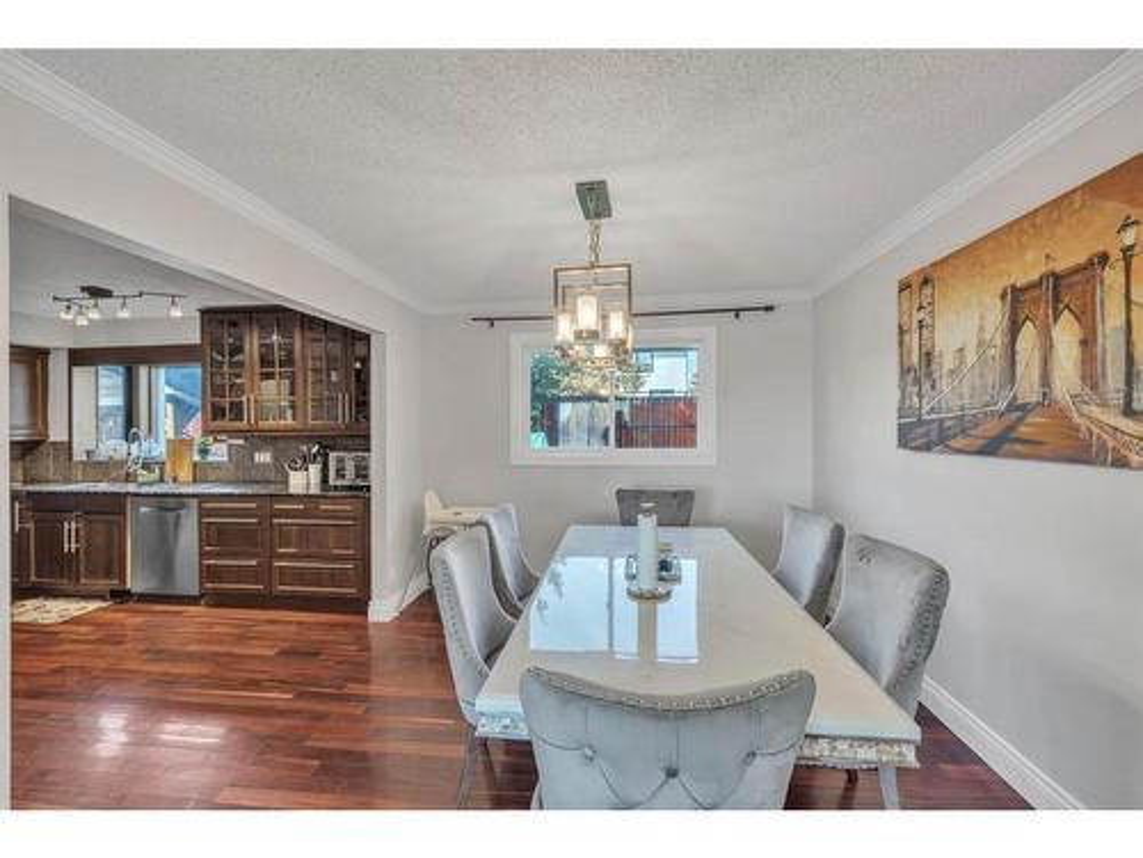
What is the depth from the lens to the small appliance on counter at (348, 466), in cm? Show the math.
Edges: (327, 469), (370, 469)
Real span parallel to the image plane ≈ 33.8 cm
Apparent span = 370 - 327 = 43 px
Focal length ≈ 540 px
Depth = focal length · real span / apparent span = 540 · 33.8 / 43 = 424.5 cm
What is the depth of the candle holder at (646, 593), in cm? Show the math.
Edges: (626, 591), (671, 593)
Real span parallel to the image plane ≈ 15.8 cm
Apparent span = √((671 - 626)² + (593 - 591)²) = 45 px
Depth = focal length · real span / apparent span = 540 · 15.8 / 45 = 189.6 cm
